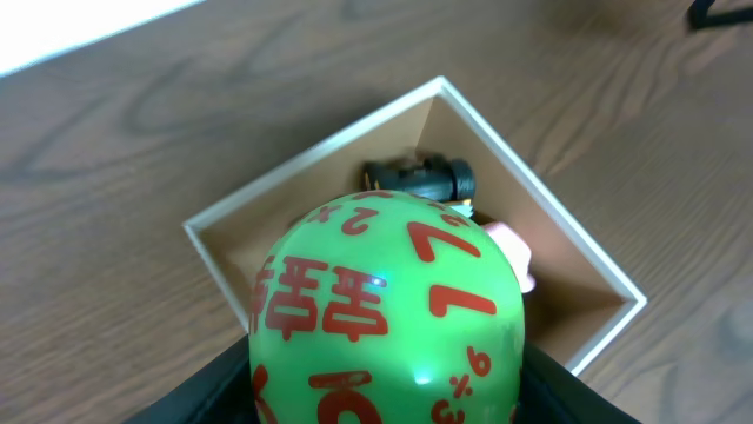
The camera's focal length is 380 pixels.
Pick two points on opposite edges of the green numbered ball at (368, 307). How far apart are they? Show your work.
Real span ≈ 5.5 cm
Endpoints: (251, 307), (521, 307)
Span in pixels = 521 − 251 = 270 px
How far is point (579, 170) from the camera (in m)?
0.359
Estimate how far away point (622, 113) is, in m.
0.388
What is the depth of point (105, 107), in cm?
33.8
